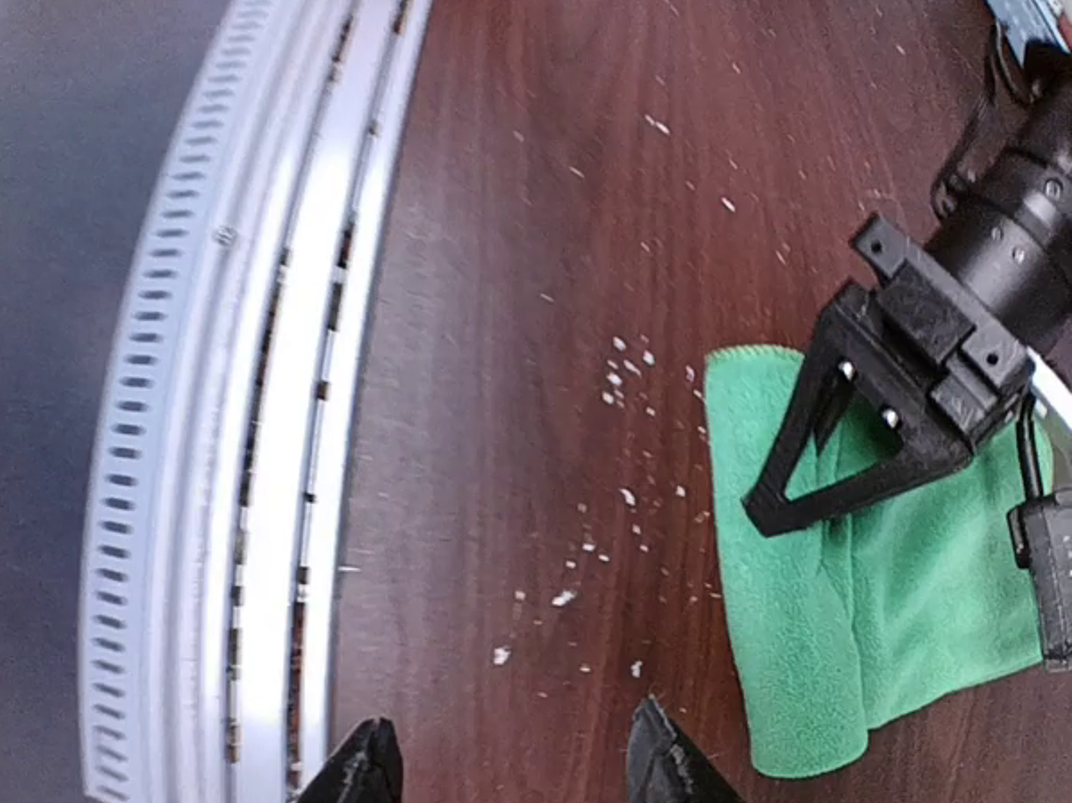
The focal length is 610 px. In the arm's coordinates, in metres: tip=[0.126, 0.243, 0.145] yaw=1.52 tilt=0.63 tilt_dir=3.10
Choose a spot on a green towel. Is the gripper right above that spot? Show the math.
Green towel: at (882, 610)
Spot straight below the gripper: (518, 641)
Error right in the image ≈ 0.146 m
Error up in the image ≈ 0.001 m
Image right, in the arm's axes = (cos(yaw), sin(yaw)) = (cos(1.52), sin(1.52)) = (0.051, 0.999)
Image up, in the arm's axes = (-sin(yaw), cos(yaw)) = (-0.999, 0.051)
Move = error right · image right + error up · image up = 0.146 · (0.051, 0.999) + 0.001 · (-0.999, 0.051) = (0.006, 0.146) m
New position = tip + move = (0.126, 0.243) + (0.006, 0.146) = (0.132, 0.389) m
Distance to move = √(0.006² + 0.146²) = 0.146 m
Lined up (within 0.02 m)? 0.146 ≥ 0.02, so no
